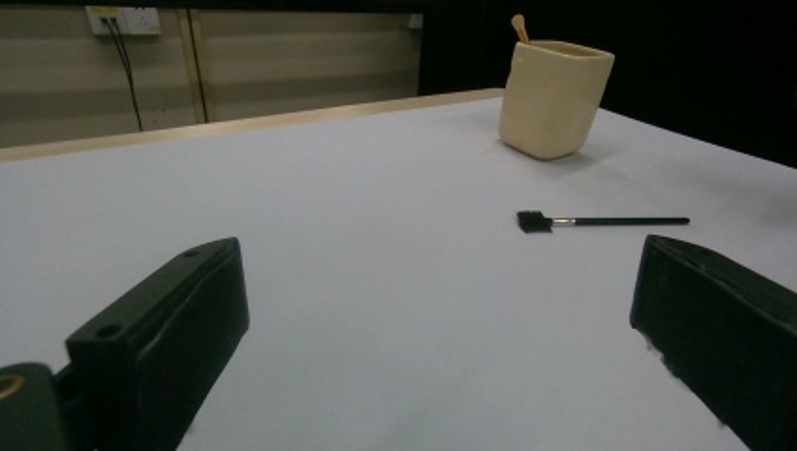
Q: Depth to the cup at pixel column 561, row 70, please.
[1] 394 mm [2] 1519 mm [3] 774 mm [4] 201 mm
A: 1
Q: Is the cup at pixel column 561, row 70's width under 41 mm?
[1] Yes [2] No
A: 2
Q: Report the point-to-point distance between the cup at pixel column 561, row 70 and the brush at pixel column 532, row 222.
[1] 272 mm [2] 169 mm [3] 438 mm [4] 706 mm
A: 2
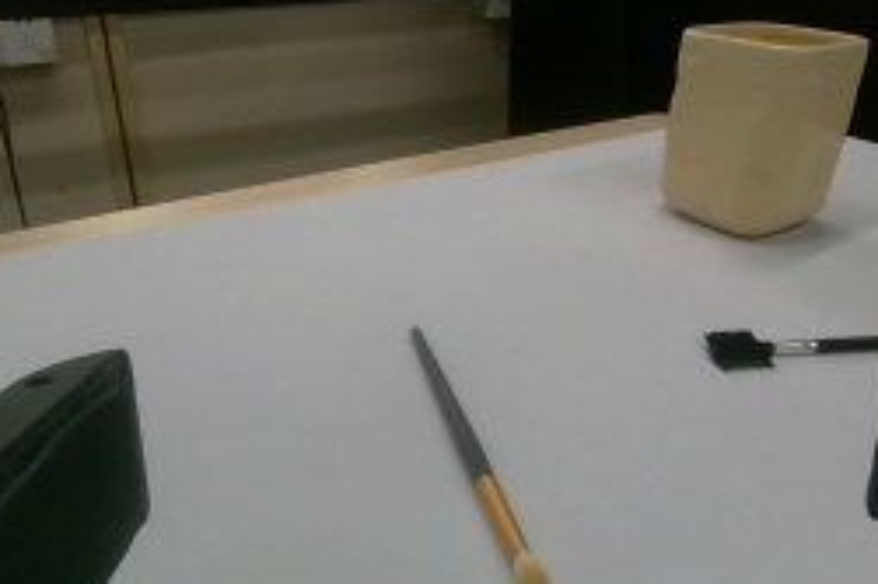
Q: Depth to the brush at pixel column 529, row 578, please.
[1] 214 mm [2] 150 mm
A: 1
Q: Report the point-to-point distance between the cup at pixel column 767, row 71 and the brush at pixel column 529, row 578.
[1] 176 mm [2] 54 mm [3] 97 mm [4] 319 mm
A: 4
